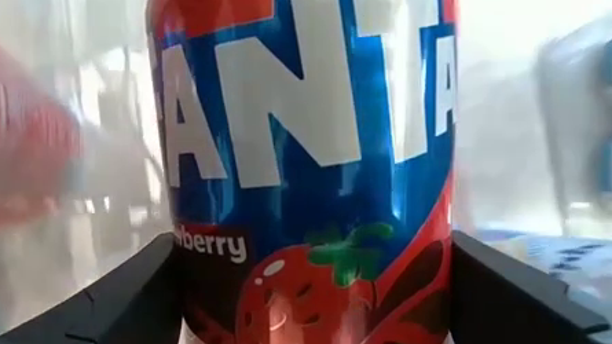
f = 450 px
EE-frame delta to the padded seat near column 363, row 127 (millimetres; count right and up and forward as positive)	Not found.
red can pixel	column 307, row 149
